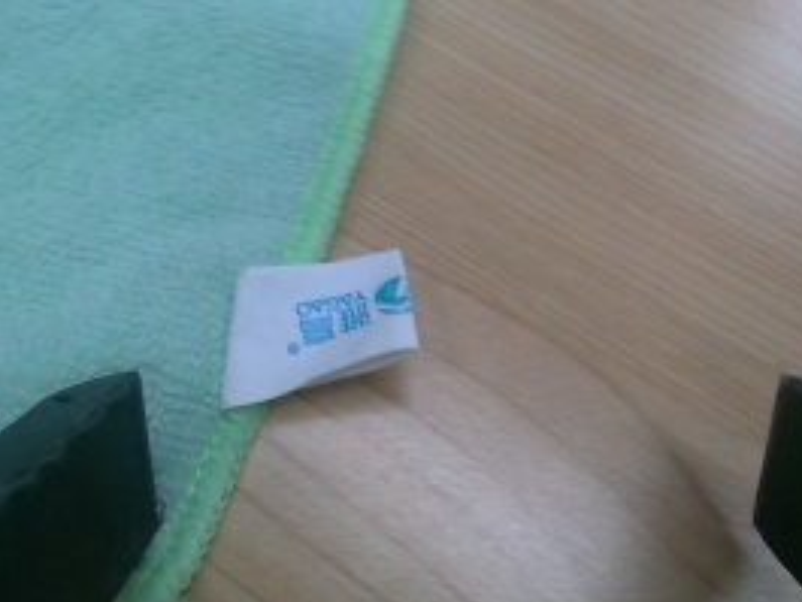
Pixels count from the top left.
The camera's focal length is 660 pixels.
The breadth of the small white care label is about 2.0 cm.
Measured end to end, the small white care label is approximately 3.0 cm.
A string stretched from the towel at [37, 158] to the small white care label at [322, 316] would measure 6.6 cm.
